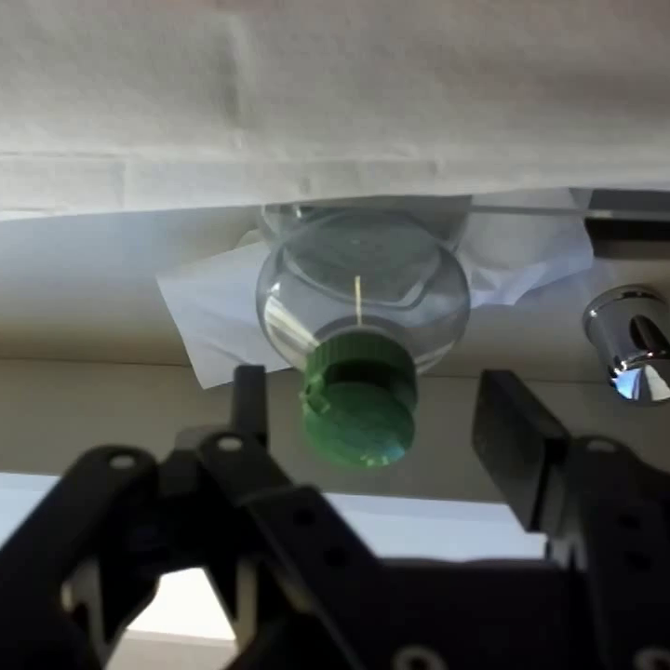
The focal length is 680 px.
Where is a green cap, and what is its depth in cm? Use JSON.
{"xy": [358, 396], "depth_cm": 17.1}
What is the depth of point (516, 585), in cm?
9.2
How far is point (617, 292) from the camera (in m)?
0.40
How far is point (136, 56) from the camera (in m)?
0.16
